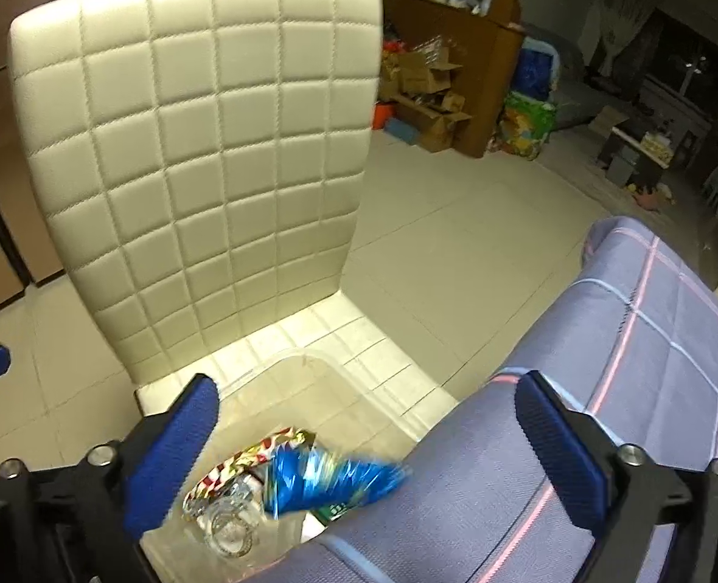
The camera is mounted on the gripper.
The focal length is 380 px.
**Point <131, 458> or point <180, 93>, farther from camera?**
Comparing point <180, 93> and point <131, 458>, the more distant object is point <180, 93>.

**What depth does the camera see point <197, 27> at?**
In camera coordinates, point <197, 27> has a depth of 9.8 inches.

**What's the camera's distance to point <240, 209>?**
The z-distance from the camera to point <240, 209> is 15.9 inches.

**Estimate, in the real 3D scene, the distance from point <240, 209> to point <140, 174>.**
The 3D distance between point <240, 209> and point <140, 174> comes to 5.1 inches.

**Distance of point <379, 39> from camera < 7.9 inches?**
No.

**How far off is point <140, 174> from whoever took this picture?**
From where the picture was taken, point <140, 174> is about 11.6 inches away.

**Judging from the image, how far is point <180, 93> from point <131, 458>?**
The Euclidean distance from point <180, 93> to point <131, 458> measures 12.6 inches.

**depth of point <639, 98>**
From where the picture was taken, point <639, 98> is about 151.9 inches away.

